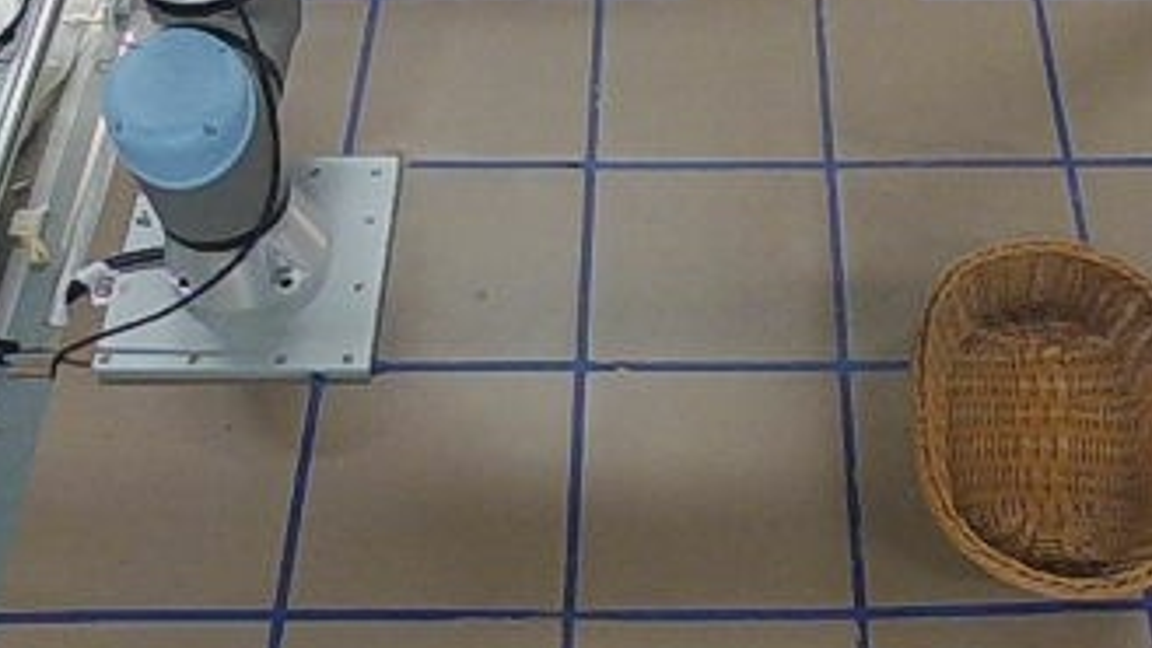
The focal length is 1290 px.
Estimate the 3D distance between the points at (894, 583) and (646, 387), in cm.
28.7
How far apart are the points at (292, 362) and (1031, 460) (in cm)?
66.6
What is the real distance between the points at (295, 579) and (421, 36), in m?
0.630
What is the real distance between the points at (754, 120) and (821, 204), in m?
0.128
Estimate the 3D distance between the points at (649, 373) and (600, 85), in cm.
35.9
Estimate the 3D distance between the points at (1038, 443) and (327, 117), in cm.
78.8
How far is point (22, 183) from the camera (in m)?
2.255
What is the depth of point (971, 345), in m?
1.172
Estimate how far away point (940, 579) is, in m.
1.080
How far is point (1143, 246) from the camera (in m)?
1.246
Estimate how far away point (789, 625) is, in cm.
105.8
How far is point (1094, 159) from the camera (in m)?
1.298
